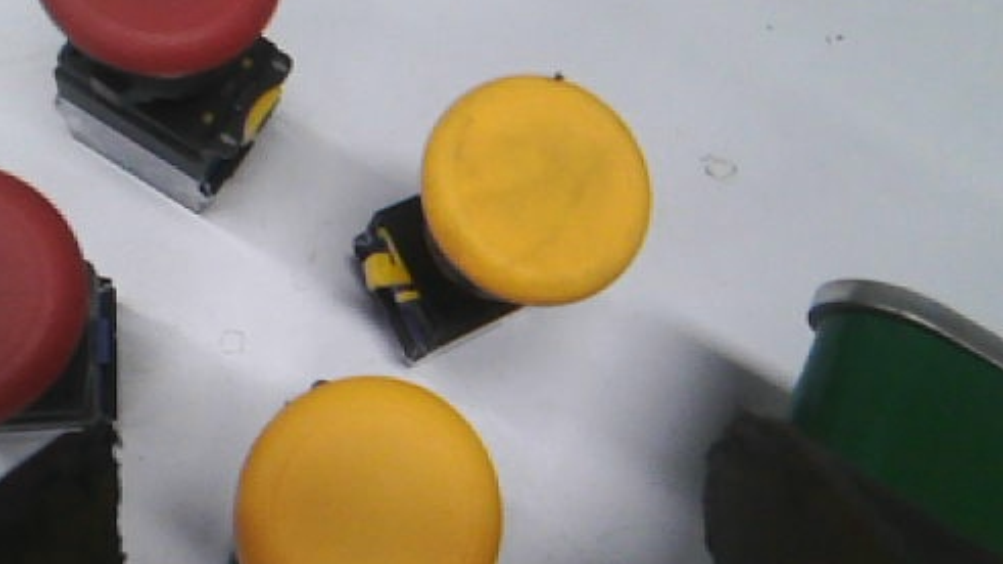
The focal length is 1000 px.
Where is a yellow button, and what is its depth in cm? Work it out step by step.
Position in the image: (368, 511)
Endpoints: (235, 518), (501, 518)
Span in pixels = 501 − 235 = 266 px
Real span ≈ 3.8 cm
Depth = focal length × real span ÷ span in pixels = 1000 × 3.8 ÷ 266 = 14.3 cm
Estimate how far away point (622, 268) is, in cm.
16.0
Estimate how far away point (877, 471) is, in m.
0.17
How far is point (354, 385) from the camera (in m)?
0.15
